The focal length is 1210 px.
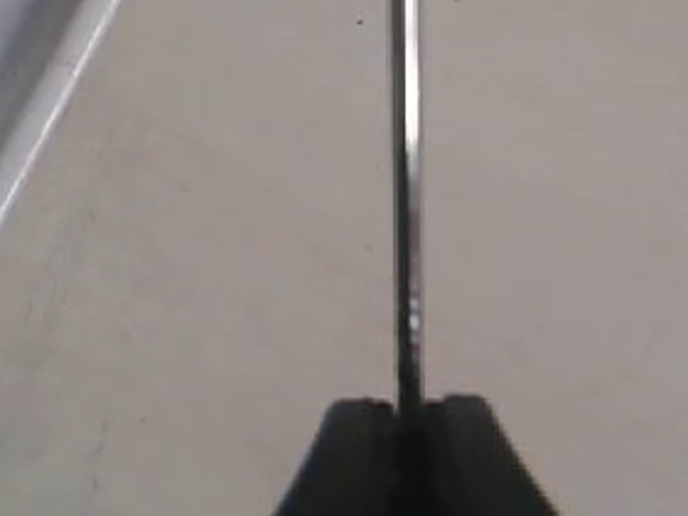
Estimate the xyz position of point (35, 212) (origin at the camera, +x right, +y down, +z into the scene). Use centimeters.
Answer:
(-6.4, -1.0, 25.7)

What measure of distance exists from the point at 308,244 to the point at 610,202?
0.063m

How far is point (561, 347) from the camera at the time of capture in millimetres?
246

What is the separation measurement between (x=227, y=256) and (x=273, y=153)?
0.077 ft

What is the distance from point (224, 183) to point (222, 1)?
0.038 meters

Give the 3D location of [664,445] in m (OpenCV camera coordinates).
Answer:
(0.064, 0.037, 0.245)

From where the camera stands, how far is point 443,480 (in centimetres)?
9.9

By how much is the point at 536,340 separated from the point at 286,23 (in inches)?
3.28

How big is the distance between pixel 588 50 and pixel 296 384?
0.299 feet

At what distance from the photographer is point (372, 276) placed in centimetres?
25.0

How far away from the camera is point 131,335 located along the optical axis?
0.255m

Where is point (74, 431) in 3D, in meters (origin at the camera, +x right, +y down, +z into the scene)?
(-0.055, 0.035, 0.257)

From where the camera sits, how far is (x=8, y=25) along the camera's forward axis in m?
0.255

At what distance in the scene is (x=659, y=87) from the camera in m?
0.243

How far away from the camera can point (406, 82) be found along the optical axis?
0.812 feet

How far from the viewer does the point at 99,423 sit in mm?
256

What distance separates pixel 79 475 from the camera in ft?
0.844

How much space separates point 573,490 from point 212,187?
0.314 ft
